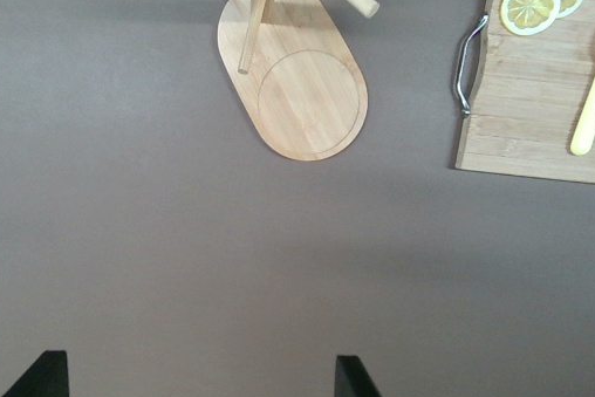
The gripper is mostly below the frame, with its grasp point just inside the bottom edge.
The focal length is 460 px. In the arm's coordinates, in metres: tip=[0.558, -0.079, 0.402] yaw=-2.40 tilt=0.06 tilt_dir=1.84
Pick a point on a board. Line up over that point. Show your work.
Board: pixel (301, 91)
Going straight down, the gripper lands at: (232, 211)
Error right in the image ≈ 0.084 m
Error up in the image ≈ 0.142 m
Image right, in the arm's axes = (cos(yaw), sin(yaw)) = (cos(-2.40), sin(-2.40)) = (-0.737, -0.675)
Image up, in the arm's axes = (-sin(yaw), cos(yaw)) = (0.675, -0.737)
Move = error right × image right + error up × image up = 0.084 × (-0.737, -0.675) + 0.142 × (0.675, -0.737) = (0.034, -0.161) m
New position = tip + move = (0.558, -0.079) + (0.034, -0.161) = (0.592, -0.240) m
Length of the move = √(0.034² + (-0.161)²) = 0.165 m
Lined up to begin with (within 0.02 m)? 0.165 ≥ 0.02, so no
